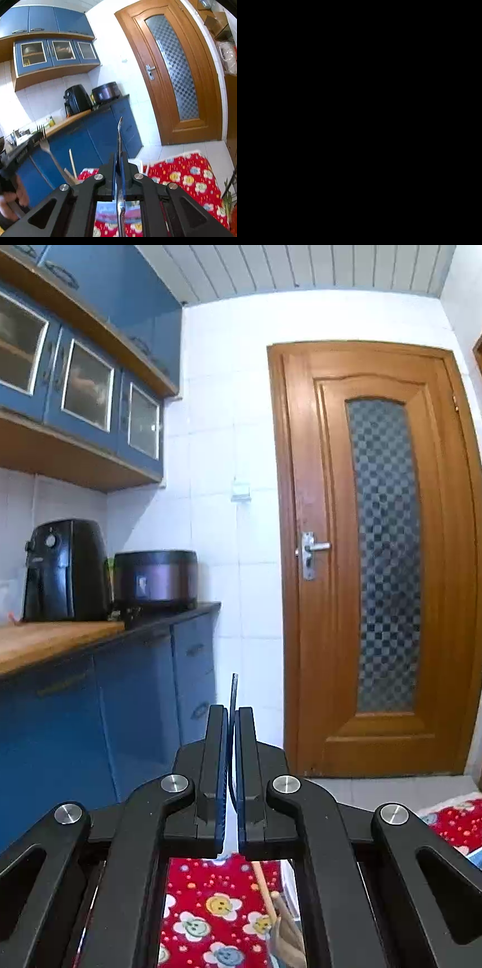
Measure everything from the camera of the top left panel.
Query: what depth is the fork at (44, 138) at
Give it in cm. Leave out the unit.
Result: 21.6
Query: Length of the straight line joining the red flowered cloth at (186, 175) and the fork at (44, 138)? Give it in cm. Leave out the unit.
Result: 42.7
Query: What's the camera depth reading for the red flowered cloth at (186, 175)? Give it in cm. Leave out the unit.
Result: 28.3
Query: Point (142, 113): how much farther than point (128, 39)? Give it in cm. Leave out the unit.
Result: 32.9
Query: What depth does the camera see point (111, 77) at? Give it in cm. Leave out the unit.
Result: 144.0
